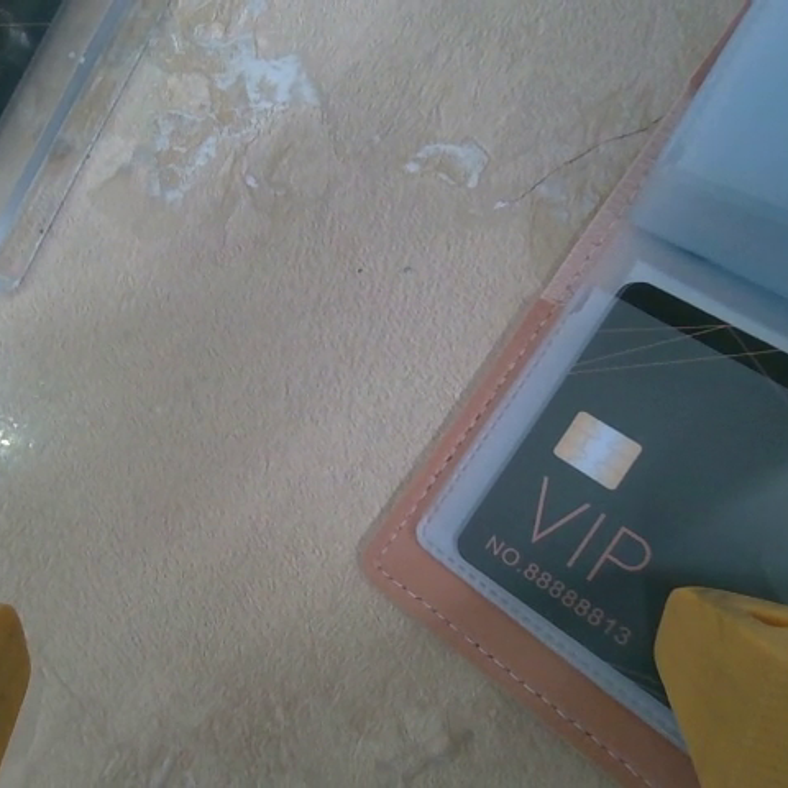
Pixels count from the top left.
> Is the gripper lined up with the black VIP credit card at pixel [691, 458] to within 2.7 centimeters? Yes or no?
no
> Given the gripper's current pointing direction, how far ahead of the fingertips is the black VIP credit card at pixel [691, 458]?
1.4 centimeters
